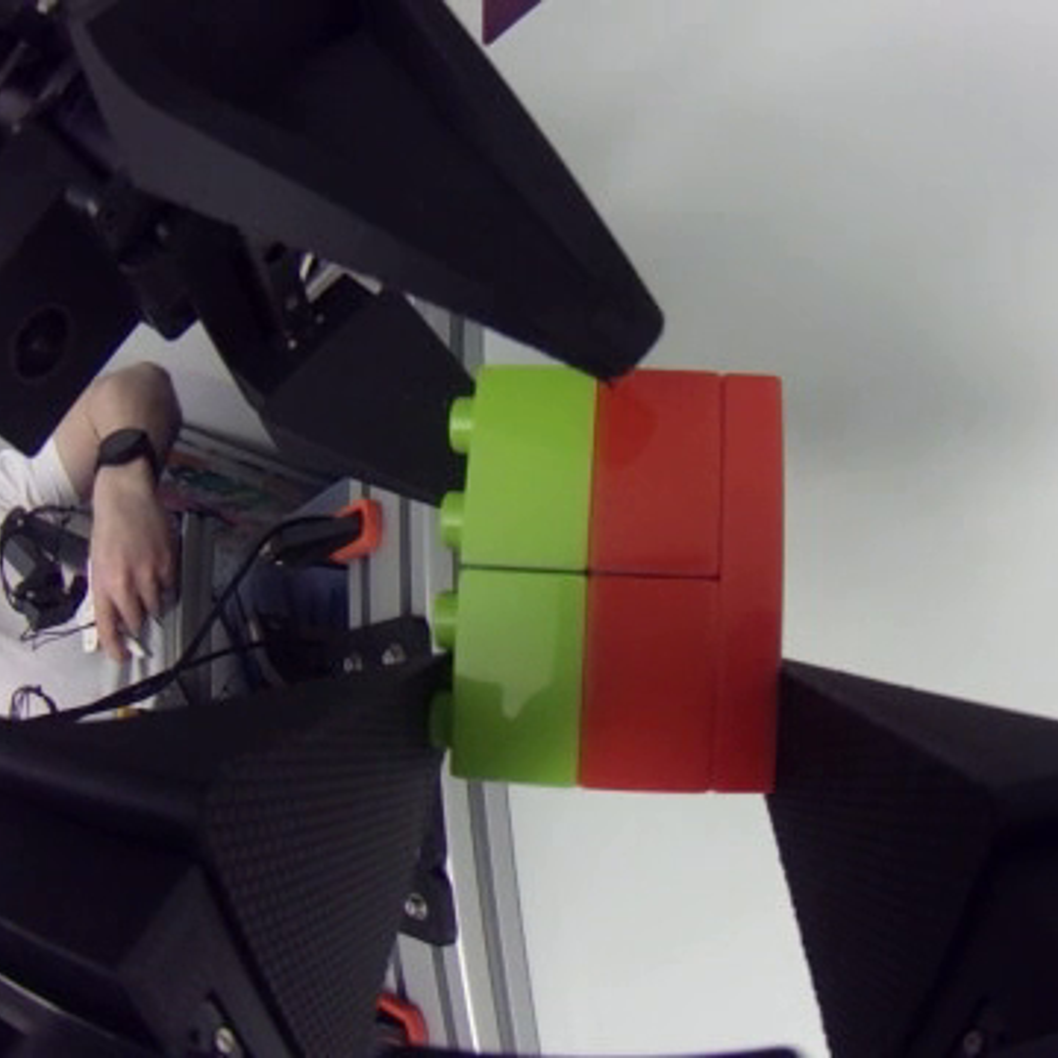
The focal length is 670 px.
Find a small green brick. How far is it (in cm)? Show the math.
Pixel: (521, 606)
Endpoints: (453, 673), (580, 679)
Apparent size = √((580 - 453)² + (679 - 673)²) = 127 px
True size ≈ 2.1 cm
Depth = focal length · true size / apparent size = 670 · 2.1 / 127 = 11.1 cm
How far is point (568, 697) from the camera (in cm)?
10.7
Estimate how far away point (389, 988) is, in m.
0.272
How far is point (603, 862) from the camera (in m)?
0.253
